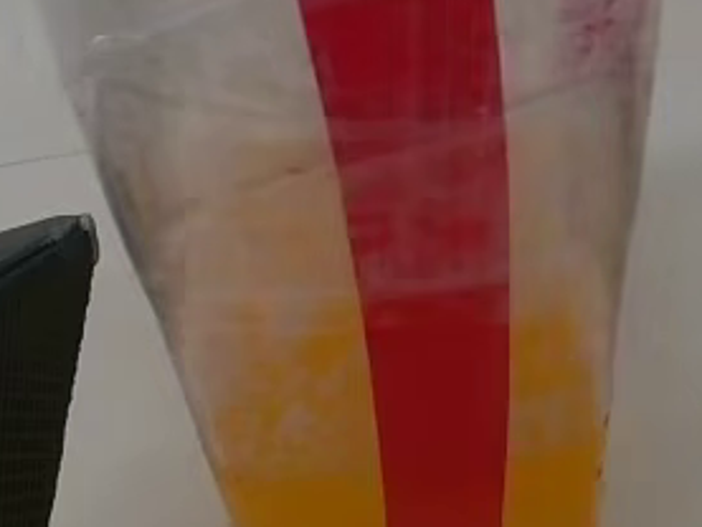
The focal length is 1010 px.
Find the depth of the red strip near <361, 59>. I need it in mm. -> 74 millimeters
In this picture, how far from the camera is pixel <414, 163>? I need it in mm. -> 78 millimeters
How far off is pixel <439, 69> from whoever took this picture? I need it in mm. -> 74 millimeters
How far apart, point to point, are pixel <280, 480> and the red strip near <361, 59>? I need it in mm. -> 47 millimeters
